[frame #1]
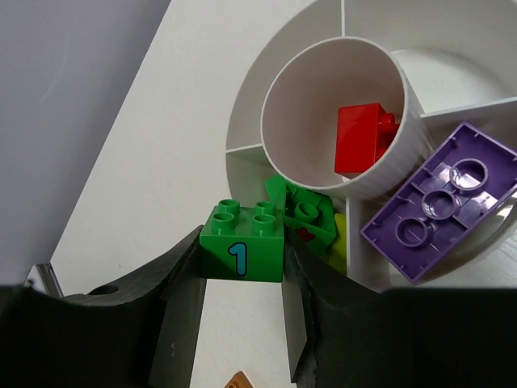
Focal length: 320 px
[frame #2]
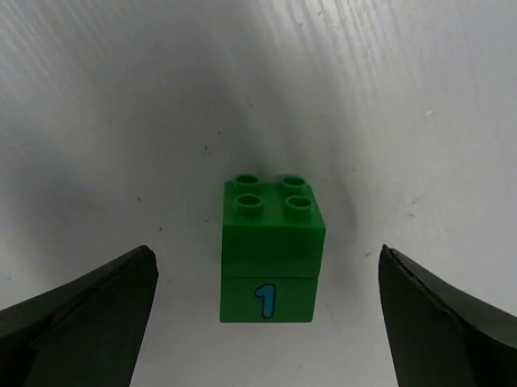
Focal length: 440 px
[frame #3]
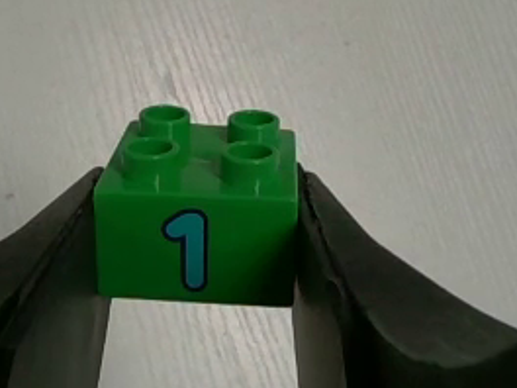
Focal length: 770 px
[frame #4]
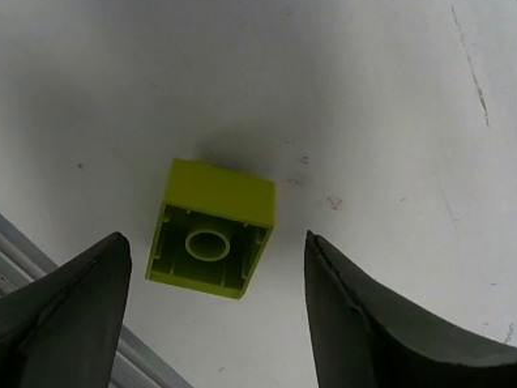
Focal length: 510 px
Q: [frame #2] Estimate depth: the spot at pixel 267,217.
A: around 13.5 cm
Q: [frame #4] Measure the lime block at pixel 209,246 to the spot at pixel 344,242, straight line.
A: around 5.0 cm
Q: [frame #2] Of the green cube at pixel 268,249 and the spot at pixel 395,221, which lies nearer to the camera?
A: the green cube at pixel 268,249
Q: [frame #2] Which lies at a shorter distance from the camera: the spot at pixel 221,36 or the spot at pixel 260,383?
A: the spot at pixel 221,36
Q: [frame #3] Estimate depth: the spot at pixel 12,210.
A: around 30.0 cm
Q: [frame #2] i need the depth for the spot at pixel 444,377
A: around 8.5 cm
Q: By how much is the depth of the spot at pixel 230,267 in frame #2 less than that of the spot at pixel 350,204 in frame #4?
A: 2.9 cm
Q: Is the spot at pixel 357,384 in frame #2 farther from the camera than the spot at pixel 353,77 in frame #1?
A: yes
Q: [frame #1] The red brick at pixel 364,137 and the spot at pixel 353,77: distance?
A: around 2.7 cm
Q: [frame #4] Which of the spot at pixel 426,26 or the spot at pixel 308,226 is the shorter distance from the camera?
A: the spot at pixel 426,26
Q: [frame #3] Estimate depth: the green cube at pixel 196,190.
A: around 12.0 cm
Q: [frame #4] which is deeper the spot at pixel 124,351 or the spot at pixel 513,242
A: the spot at pixel 124,351
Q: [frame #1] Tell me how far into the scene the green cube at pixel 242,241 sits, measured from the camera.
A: around 11.6 cm
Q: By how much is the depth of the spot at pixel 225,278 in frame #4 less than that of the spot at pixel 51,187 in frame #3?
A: 14.5 cm
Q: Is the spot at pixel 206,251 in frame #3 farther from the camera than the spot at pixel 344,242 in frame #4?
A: no
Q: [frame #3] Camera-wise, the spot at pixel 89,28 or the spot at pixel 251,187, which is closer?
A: the spot at pixel 251,187
